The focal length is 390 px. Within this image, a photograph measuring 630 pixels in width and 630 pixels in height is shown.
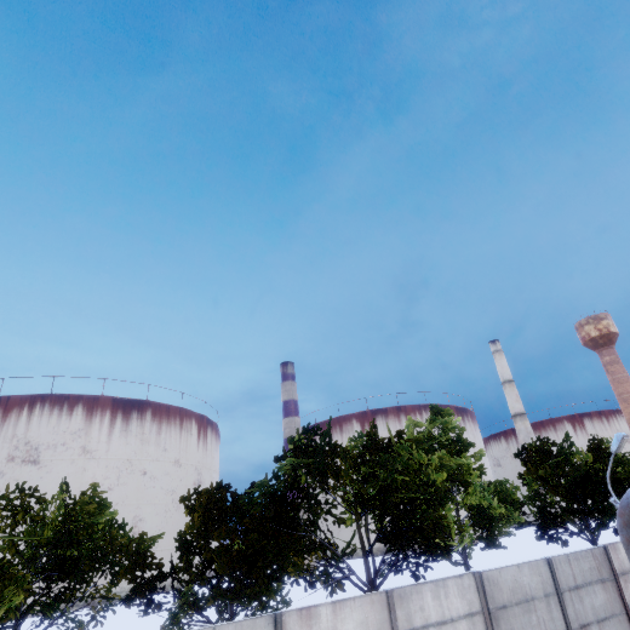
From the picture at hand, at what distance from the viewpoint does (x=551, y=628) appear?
1010 centimetres

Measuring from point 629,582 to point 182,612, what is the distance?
48.7 feet

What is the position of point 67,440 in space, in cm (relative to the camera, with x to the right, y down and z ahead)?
(-3889, 2032, 6094)

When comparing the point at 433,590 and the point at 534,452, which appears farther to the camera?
the point at 534,452

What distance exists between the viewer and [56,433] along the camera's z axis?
60939 mm

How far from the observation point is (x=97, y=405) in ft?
214

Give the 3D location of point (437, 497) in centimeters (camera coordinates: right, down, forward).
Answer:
(411, 618, 1232)

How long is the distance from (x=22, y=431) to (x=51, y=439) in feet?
14.2

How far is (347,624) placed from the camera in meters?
8.37

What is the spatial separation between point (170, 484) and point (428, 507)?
66.4 m

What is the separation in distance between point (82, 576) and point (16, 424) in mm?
61069

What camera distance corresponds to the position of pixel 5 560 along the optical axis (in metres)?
10.4

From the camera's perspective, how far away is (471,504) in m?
17.6

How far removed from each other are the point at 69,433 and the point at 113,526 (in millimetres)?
58128

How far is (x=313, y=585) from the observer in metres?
13.2

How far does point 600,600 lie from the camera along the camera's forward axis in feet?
36.6

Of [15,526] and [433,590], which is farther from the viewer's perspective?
[15,526]

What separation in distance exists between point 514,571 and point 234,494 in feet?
29.0

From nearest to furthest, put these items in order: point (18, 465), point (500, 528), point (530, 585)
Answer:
point (530, 585) → point (500, 528) → point (18, 465)

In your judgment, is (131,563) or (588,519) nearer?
(131,563)

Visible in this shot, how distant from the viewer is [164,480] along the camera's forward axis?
66.5 metres

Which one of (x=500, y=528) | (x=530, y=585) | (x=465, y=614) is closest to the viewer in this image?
(x=465, y=614)

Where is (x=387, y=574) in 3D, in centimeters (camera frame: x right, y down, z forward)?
(248, 900, 1248)
